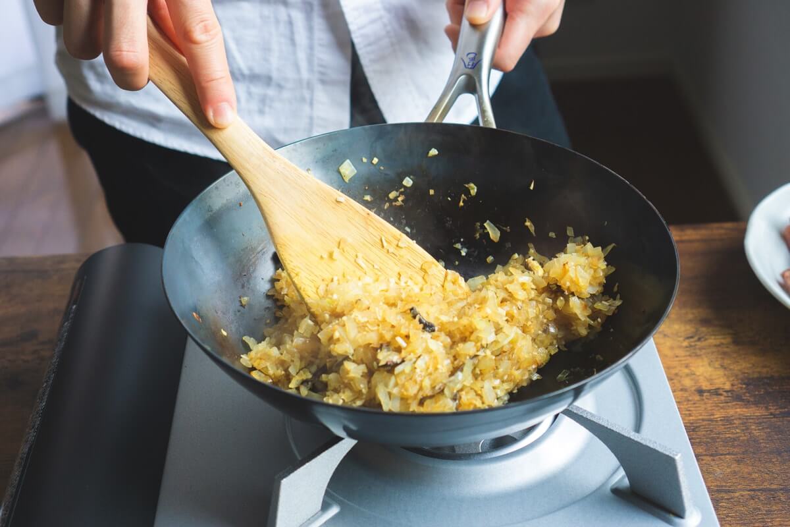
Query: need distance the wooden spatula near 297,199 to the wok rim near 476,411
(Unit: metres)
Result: 0.198 meters
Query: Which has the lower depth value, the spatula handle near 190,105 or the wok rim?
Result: the wok rim
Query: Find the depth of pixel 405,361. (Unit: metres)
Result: 0.577 meters
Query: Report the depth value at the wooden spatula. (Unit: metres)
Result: 0.632 meters
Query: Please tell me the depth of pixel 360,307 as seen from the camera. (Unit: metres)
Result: 0.615 meters
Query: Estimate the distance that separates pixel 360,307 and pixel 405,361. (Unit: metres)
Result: 0.052 meters
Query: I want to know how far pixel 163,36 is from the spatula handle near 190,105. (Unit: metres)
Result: 0.042 meters
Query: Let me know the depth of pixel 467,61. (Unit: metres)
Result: 0.674 meters
